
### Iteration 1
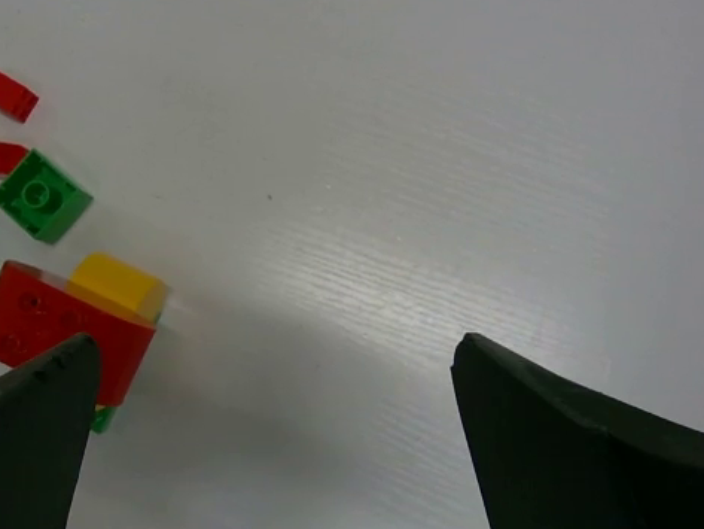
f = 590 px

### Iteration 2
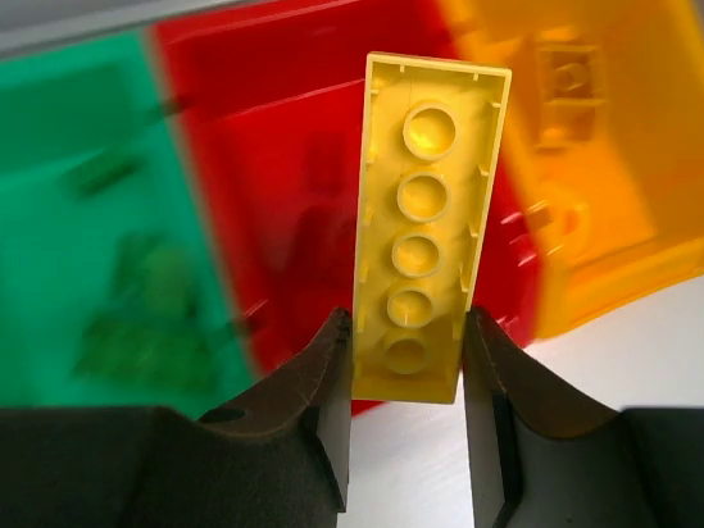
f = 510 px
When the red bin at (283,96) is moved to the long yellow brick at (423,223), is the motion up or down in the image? down
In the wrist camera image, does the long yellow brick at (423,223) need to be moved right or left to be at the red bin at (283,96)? left
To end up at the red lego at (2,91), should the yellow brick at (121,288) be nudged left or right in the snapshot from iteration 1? left
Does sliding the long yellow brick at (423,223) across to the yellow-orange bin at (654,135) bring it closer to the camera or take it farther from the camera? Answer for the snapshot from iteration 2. farther
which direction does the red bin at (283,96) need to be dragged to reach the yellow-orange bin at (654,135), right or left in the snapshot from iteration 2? right
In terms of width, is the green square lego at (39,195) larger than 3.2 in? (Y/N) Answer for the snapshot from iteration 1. N
